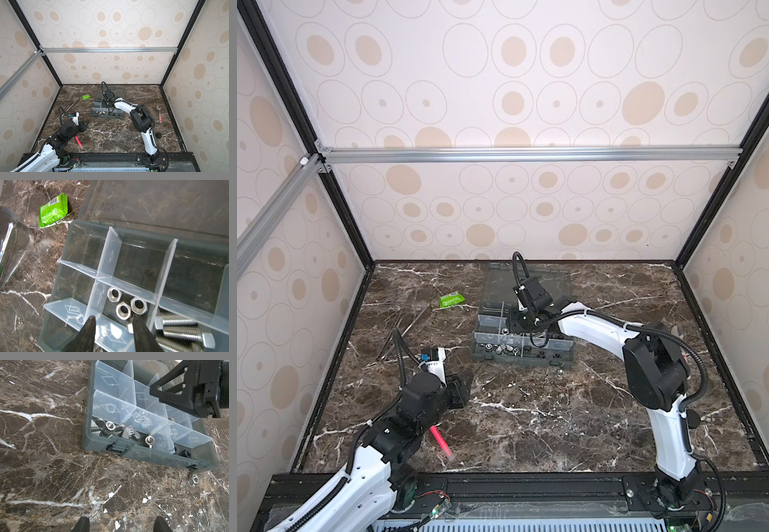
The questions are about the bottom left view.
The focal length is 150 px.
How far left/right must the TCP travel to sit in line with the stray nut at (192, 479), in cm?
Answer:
right: 16.0 cm
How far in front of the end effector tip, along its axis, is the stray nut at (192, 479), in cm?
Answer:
18.8 cm
